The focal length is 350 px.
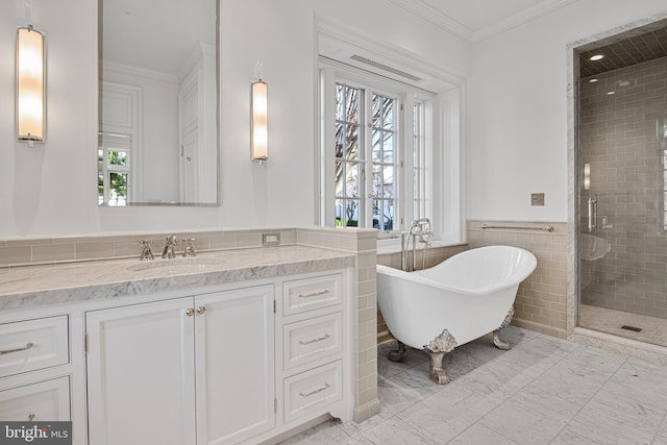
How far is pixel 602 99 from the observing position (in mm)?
3111

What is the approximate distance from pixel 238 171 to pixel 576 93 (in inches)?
114

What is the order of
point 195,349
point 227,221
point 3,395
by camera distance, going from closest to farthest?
1. point 3,395
2. point 195,349
3. point 227,221

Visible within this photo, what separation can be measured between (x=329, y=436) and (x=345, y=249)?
93cm

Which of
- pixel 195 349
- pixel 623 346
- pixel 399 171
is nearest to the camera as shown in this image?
pixel 195 349

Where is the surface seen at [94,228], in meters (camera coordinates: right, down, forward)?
(-1.19, 0.03, 1.73)

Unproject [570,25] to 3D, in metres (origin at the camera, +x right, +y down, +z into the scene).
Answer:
(2.02, -1.68, 2.96)

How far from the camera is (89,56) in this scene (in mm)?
1723

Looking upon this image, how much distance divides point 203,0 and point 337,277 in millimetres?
1783

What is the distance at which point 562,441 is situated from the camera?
5.47 ft

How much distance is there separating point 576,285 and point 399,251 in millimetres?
1556

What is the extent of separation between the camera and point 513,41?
3.33 m

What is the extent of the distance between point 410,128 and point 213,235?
2407 millimetres

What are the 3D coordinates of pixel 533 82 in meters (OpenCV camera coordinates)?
(1.83, -1.28, 3.19)

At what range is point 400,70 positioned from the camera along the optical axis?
10.6 ft

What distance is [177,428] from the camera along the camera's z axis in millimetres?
1343

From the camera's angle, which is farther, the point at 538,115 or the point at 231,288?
the point at 538,115

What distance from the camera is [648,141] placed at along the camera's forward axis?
9.68 feet

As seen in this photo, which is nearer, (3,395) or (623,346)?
(3,395)

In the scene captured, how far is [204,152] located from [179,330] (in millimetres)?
1106

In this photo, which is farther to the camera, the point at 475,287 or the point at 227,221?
the point at 475,287

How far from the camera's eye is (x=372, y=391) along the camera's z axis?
1.89 metres

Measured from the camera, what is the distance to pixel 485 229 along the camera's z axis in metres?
3.54
